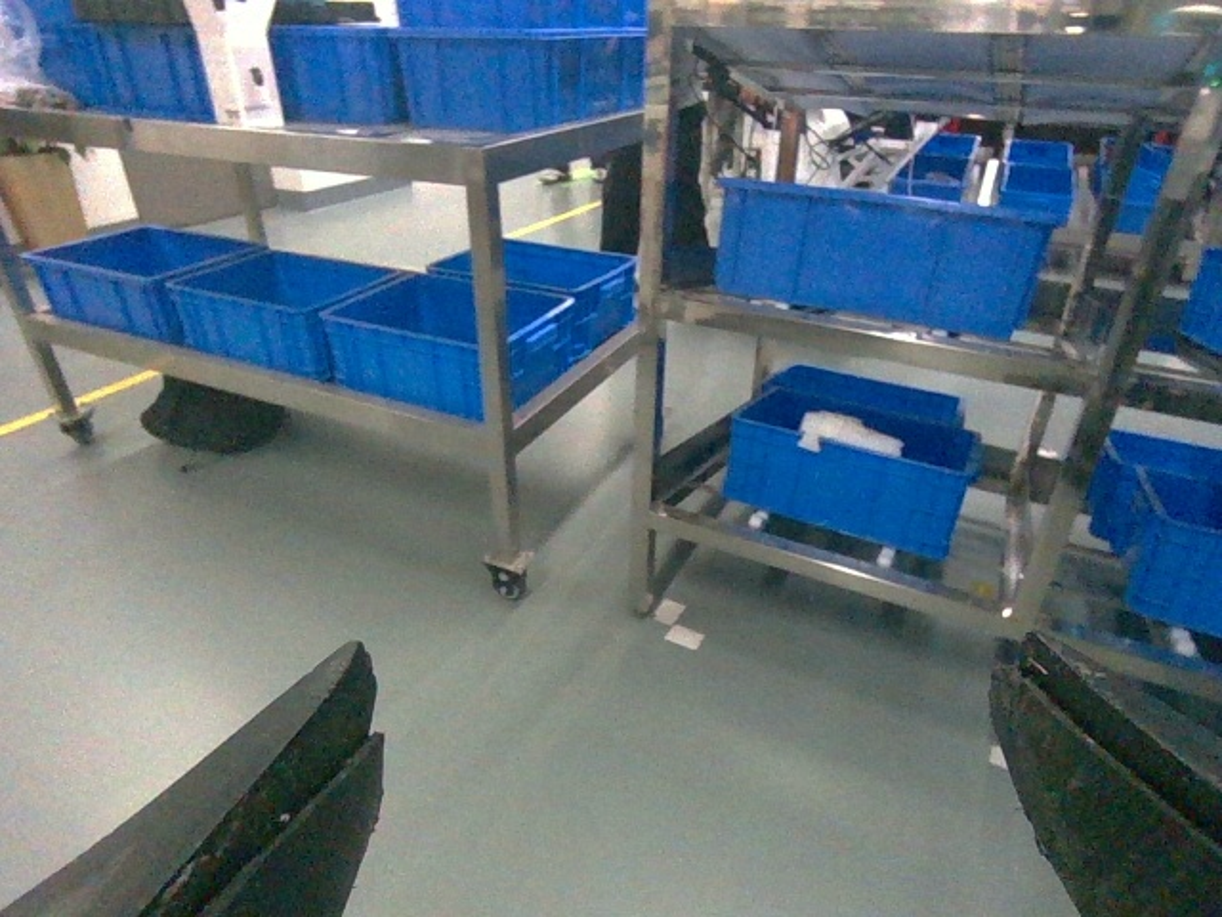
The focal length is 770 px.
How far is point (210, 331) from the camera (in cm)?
172.7
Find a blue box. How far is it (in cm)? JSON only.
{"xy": [923, 262], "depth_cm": 109.8}
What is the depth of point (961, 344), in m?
1.07
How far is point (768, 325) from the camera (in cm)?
116.6
